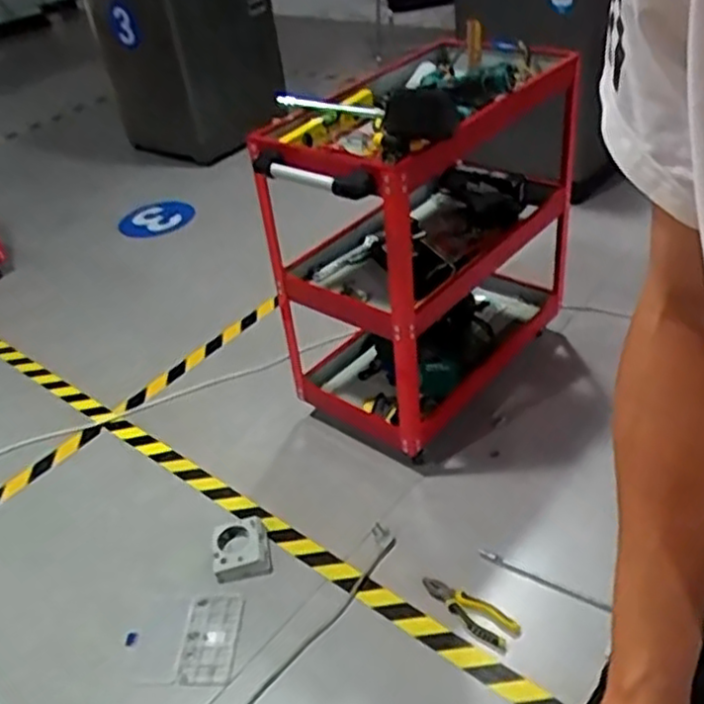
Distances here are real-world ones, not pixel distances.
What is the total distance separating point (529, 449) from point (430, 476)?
9.45 inches

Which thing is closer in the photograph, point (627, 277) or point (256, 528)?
point (256, 528)

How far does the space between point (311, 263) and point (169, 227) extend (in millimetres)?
1192

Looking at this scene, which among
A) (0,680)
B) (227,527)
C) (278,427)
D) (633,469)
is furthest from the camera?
(278,427)

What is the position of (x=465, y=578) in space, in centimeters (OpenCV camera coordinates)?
(21.0, 42.1, 135.0)

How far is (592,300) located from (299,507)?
935 mm

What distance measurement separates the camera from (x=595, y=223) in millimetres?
1897

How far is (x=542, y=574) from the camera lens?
1354 millimetres

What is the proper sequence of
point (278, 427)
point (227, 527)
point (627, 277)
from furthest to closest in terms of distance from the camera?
1. point (627, 277)
2. point (278, 427)
3. point (227, 527)

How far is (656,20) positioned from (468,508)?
1304mm

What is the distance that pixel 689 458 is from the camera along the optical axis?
0.389 m

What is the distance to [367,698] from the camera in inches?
47.95

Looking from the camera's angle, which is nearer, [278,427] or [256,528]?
[256,528]

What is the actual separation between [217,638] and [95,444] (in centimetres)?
65.0

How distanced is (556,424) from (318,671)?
760mm

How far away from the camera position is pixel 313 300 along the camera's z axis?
5.247ft

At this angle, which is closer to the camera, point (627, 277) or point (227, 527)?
point (227, 527)

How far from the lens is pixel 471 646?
4.147 feet

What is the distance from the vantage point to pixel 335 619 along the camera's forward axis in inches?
52.42

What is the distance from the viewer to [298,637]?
1.314 meters

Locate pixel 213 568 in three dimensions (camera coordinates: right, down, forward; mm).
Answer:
(-272, 423, 1426)

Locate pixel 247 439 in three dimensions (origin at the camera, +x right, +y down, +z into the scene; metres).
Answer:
(-0.244, 0.205, 1.708)

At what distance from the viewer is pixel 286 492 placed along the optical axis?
158.5 cm
